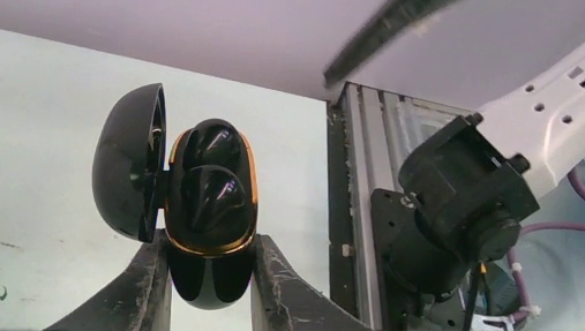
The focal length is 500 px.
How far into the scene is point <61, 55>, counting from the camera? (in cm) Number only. 57.8
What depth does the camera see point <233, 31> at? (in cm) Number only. 64.5
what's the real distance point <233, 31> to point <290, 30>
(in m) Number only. 0.073
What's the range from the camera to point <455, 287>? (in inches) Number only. 17.1
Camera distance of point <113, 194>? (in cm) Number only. 10.5
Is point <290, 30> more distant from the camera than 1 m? No.
